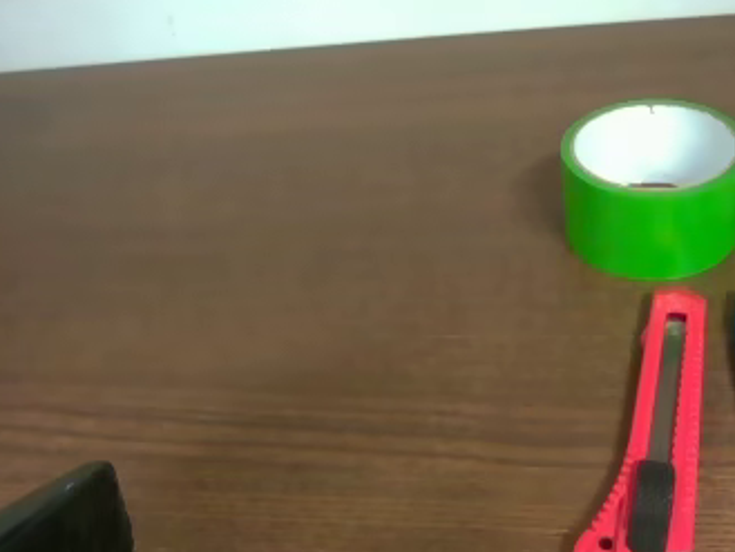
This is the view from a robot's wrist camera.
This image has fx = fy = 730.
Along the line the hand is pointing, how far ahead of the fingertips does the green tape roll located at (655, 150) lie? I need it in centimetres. Around 30.9 cm to go.
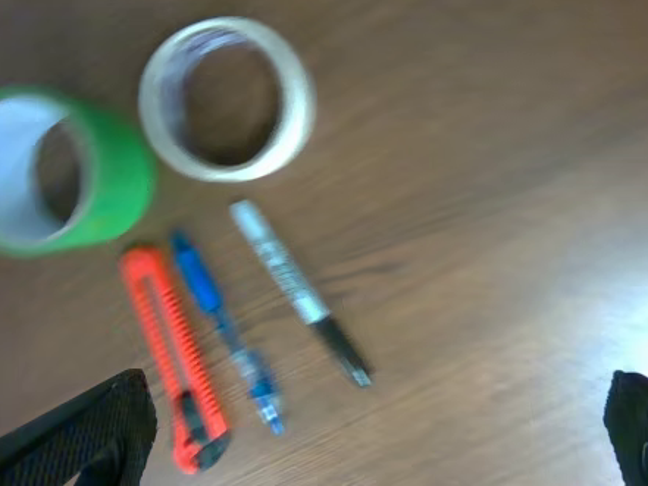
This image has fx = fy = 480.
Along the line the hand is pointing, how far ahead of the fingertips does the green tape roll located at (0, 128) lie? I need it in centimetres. Around 19.4 cm to go.
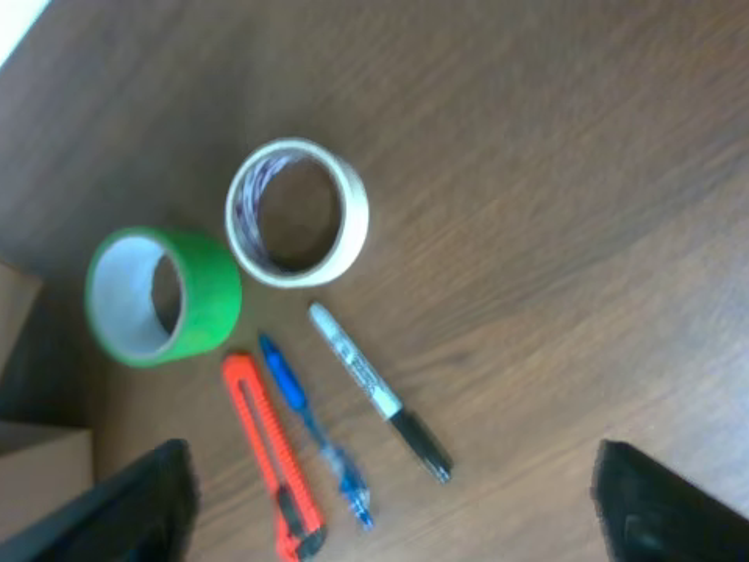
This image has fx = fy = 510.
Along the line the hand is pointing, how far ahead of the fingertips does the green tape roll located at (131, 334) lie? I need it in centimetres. Around 22.8 cm to go.
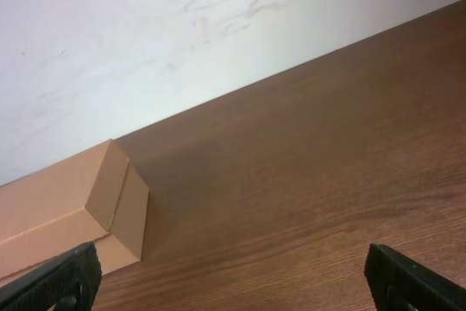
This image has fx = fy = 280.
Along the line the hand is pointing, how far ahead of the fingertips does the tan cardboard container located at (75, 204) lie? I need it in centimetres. Around 15.7 cm to go.
